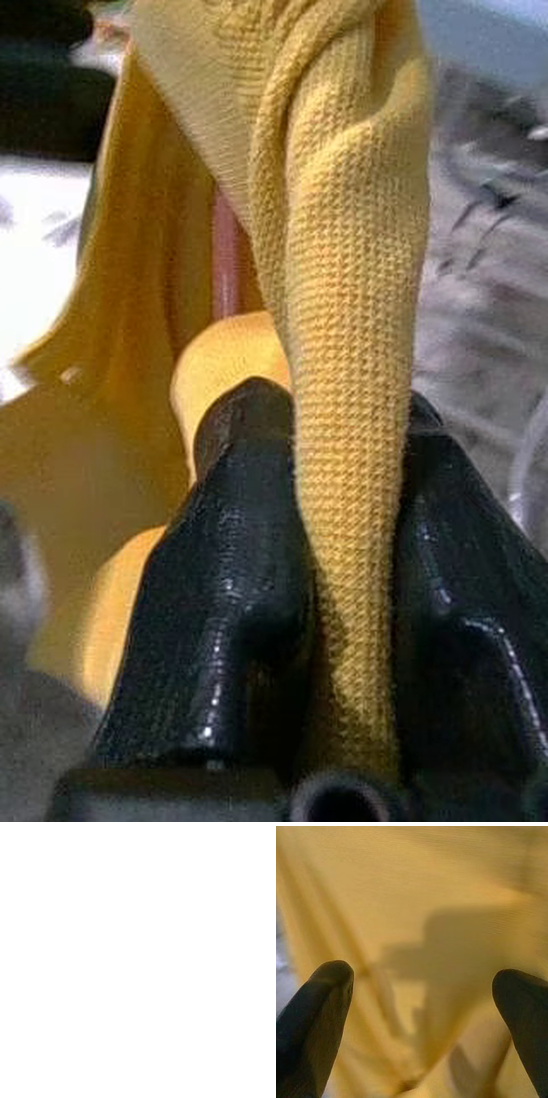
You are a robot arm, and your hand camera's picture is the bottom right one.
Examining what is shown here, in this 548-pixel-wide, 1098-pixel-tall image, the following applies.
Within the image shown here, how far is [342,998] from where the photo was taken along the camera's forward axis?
3.34 inches

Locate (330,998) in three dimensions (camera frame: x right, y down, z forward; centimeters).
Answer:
(-2.6, 1.2, 7.3)

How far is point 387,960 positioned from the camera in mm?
167

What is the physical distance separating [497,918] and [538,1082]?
6.1 cm

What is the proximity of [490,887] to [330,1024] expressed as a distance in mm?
79

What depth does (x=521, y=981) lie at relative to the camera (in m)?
0.084

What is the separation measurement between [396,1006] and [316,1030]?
0.407 feet

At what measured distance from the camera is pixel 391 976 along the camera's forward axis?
173mm

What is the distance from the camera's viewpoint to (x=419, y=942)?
0.136 metres

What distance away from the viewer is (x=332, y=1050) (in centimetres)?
7.8

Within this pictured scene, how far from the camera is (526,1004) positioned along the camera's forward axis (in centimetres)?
7.9

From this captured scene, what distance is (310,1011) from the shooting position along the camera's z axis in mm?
65

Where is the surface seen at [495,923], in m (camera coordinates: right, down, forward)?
(0.035, -0.016, 0.097)

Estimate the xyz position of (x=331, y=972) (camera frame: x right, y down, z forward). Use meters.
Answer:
(-0.030, 0.004, 0.087)

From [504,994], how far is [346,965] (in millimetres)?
67

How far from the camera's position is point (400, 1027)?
192 mm
